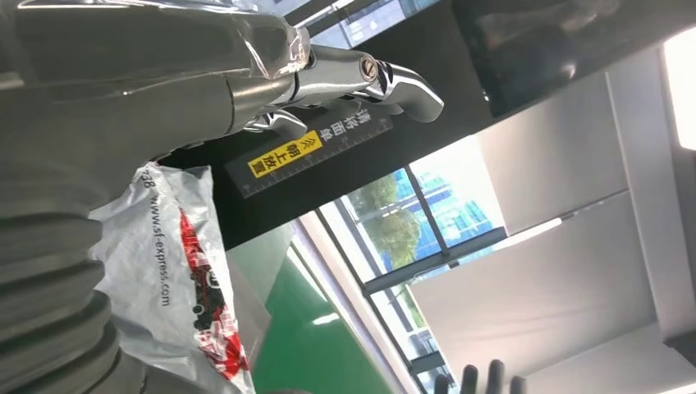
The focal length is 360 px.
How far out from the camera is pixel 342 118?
0.370 m

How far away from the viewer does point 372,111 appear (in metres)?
0.366
